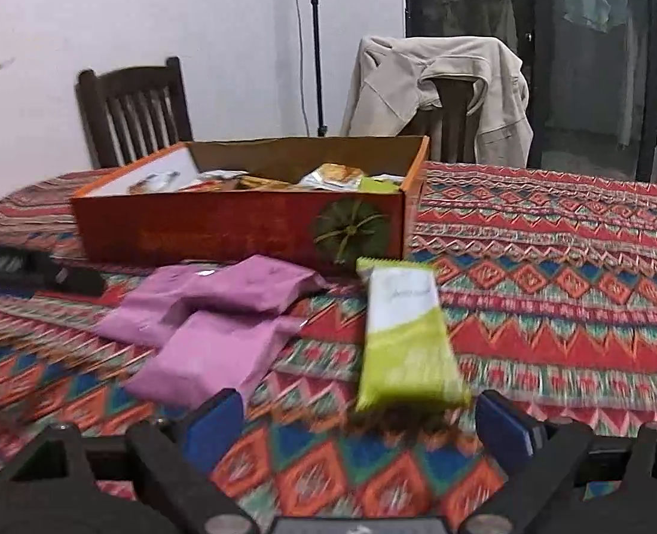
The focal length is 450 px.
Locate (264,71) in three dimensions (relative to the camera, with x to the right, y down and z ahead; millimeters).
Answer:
(-285, -841, 1774)

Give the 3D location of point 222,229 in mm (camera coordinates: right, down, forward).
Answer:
(-83, -30, 343)

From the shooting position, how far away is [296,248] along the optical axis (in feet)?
1.093

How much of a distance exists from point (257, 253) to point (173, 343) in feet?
0.395

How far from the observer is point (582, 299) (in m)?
0.281

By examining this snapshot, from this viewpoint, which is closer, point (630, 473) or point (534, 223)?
point (630, 473)

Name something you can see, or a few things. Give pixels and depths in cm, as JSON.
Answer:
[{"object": "green-and-white snack bar", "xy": [408, 338], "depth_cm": 22.7}, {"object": "patterned tablecloth", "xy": [599, 278], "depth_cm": 30.7}]

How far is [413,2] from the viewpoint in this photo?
1664 mm

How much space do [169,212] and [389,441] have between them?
10.10 inches

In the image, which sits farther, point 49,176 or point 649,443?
point 49,176

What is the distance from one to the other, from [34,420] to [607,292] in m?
0.398

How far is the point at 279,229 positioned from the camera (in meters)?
0.329

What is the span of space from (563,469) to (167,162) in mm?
546

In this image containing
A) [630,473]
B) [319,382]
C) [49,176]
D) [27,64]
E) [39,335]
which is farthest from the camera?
[49,176]

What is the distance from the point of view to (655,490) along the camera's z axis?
50 millimetres

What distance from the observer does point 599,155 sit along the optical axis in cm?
206.2

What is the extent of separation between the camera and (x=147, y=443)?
79 mm

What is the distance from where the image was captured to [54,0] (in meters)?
0.732
